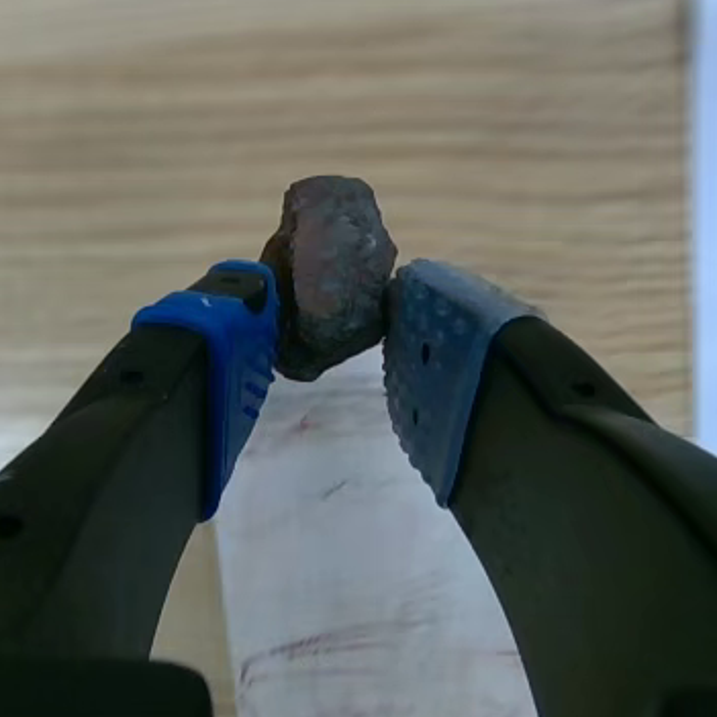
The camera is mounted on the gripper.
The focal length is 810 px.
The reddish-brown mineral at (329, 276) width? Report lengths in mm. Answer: ~21 millimetres
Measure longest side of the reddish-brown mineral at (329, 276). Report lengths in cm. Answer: ~3.4 centimetres
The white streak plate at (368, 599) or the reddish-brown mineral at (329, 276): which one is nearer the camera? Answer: The reddish-brown mineral
